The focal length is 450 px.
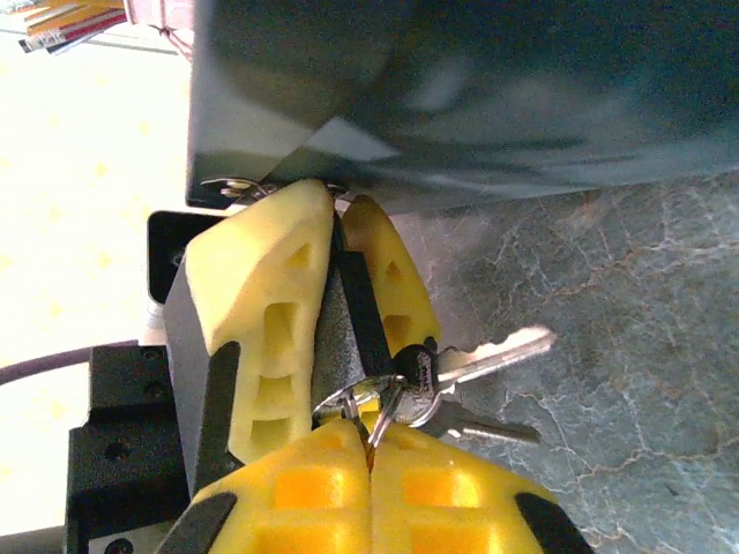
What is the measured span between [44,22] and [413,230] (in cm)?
25.3

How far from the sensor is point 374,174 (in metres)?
0.096

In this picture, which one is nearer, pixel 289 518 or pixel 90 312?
pixel 289 518

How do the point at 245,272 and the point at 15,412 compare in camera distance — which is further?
the point at 15,412

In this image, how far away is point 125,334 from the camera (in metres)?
0.676

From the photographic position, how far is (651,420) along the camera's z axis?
0.311 ft

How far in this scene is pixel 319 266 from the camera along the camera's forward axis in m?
0.093

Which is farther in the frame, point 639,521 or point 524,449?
point 524,449

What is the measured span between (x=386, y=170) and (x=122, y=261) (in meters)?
0.710

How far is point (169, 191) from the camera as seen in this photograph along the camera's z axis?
2.379 feet

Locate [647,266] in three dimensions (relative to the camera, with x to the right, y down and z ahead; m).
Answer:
(0.057, -0.002, 0.094)

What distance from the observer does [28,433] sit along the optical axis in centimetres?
61.2

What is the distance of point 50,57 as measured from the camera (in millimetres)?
680

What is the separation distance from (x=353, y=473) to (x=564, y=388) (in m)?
0.071

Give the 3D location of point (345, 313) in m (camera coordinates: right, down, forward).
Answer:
(-0.006, 0.008, 0.090)

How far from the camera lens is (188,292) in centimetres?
10.2

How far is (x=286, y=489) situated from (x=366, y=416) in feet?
0.090

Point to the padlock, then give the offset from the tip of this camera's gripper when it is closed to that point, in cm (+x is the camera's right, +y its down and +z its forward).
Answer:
(365, 317), offset (-0.2, -2.6, -0.3)
